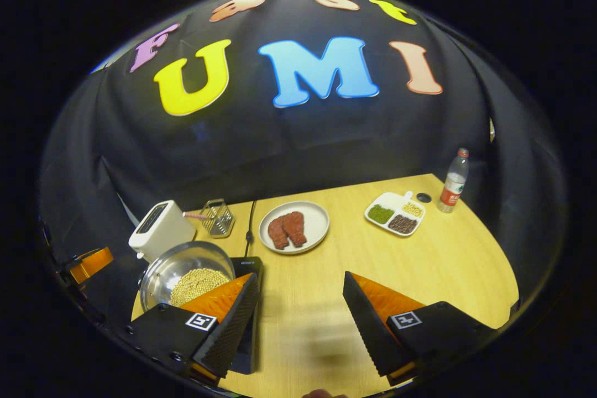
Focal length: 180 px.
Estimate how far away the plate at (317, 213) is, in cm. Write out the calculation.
Physical size ≈ 21.1 cm
Opposite edges: (258, 228), (329, 228)
Size in the image = 329 − 258 = 71 px
Distance from the camera = focal length × physical size / size in the image = 180 × 21.1 / 71 = 53.5 cm
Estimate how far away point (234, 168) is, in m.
0.615
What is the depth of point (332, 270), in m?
0.386
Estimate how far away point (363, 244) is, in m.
0.425
